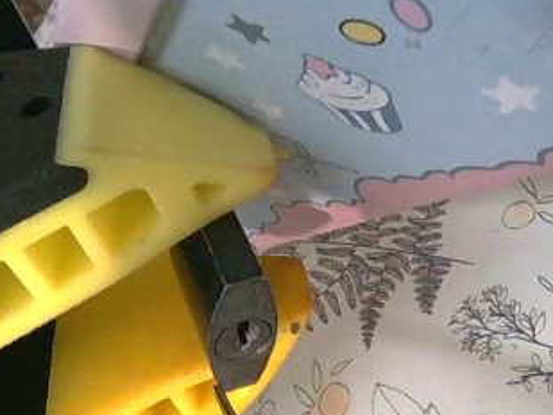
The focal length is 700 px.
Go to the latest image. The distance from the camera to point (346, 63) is 10.5 cm.
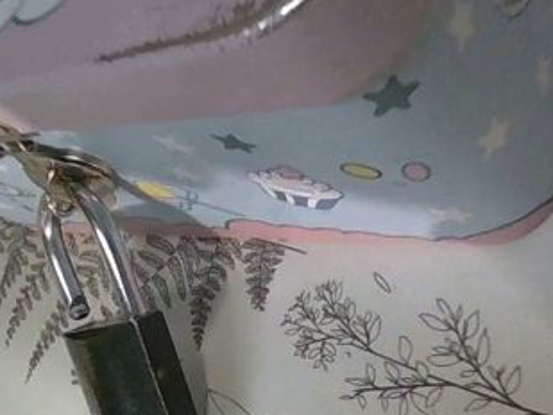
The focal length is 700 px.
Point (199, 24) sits 7.8 cm from the camera.
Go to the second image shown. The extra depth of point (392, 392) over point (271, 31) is 5.7 cm.
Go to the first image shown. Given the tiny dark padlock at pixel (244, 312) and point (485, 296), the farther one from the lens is point (485, 296).
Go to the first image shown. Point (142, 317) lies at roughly 14.6 cm from the camera.
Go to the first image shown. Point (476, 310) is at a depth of 16.6 cm.
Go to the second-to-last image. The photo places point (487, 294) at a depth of 16.6 cm.
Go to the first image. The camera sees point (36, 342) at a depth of 14.9 cm.
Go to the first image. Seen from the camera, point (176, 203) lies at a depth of 11.5 cm.
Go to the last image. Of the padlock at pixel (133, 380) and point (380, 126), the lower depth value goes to point (380, 126).
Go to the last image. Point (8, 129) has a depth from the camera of 11.8 cm.
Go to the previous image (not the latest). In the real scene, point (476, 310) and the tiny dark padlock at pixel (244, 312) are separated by 7.1 cm, point to point.
